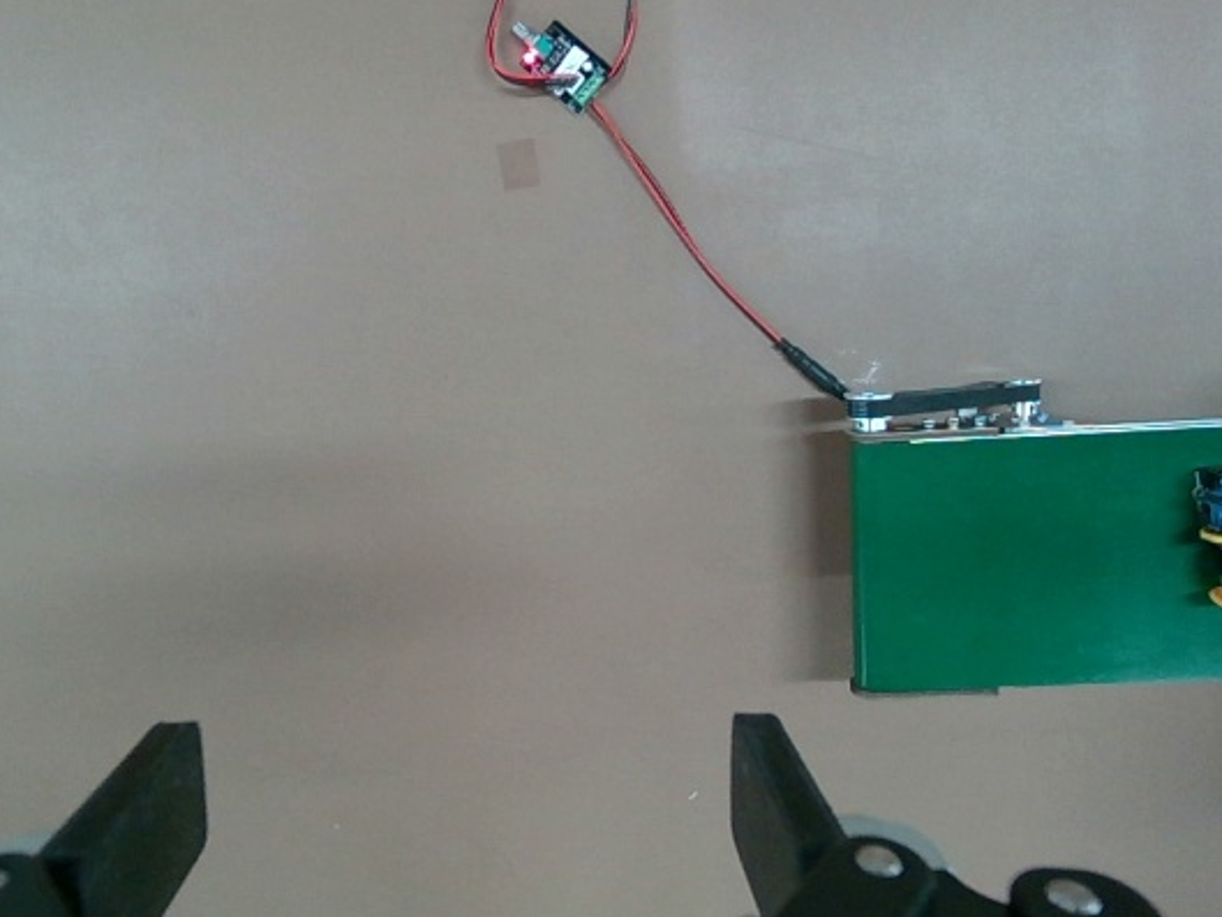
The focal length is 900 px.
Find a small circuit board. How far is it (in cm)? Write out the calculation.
Pixel: (555, 54)
Edge pixels: (518, 24), (596, 93)
Size in the image = √((596 - 518)² + (93 - 24)²) = 104 px
True size ≈ 6.5 cm
Depth = focal length · true size / size in the image = 900 · 6.5 / 104 = 56.2 cm
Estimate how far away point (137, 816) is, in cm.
12.4
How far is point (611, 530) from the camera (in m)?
0.590
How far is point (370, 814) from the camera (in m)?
0.623
